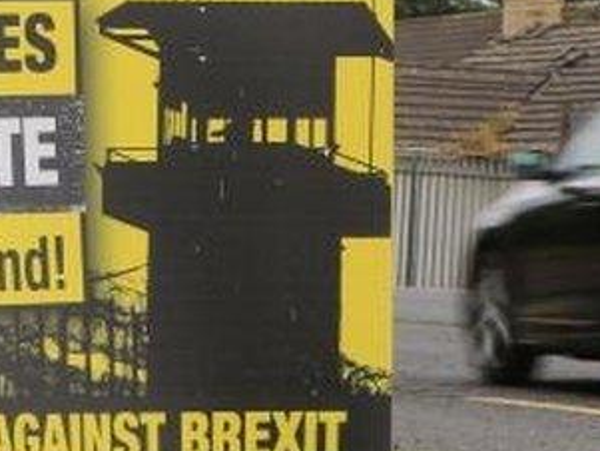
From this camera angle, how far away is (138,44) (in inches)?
288

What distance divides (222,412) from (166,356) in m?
0.21

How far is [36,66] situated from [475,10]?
72.0 m

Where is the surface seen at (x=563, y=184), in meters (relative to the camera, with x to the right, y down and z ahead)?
(1.29, -0.20, 14.46)

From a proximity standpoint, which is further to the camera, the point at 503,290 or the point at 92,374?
the point at 503,290

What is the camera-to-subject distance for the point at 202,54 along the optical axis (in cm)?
734

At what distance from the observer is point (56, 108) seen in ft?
23.9

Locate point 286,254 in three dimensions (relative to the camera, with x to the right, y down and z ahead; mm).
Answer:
(-35, 73, 7455)

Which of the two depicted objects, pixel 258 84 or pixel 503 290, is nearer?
pixel 258 84

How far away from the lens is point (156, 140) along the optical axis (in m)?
7.34

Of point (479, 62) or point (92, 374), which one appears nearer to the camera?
point (92, 374)

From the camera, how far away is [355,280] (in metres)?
7.50

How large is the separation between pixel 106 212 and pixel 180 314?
0.31 meters

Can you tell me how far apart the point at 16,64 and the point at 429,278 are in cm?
3975

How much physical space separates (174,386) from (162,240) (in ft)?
1.19

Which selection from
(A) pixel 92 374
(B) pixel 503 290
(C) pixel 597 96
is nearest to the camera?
(A) pixel 92 374

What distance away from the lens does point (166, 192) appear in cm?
734

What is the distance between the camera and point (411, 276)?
46.8 m

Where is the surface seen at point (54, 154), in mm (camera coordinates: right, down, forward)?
(-606, -175, 7273)

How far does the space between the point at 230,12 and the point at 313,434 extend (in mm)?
1087

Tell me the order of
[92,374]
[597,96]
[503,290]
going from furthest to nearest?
[597,96], [503,290], [92,374]

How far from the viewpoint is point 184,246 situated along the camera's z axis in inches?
290

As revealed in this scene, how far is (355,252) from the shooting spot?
751 cm
